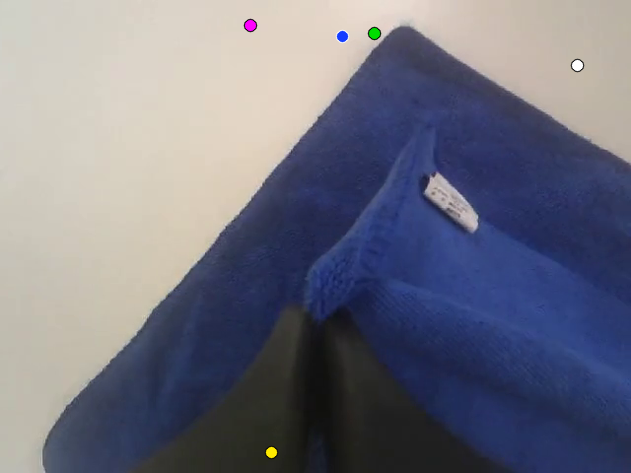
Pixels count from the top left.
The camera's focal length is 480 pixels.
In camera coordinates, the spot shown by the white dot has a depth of 22.5 centimetres.
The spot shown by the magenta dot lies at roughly 27.7 centimetres from the camera.
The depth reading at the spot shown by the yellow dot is 6.2 centimetres.
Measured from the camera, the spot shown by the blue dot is 26.0 centimetres away.
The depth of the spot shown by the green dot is 25.5 centimetres.
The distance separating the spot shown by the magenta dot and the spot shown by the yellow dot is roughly 25.7 centimetres.
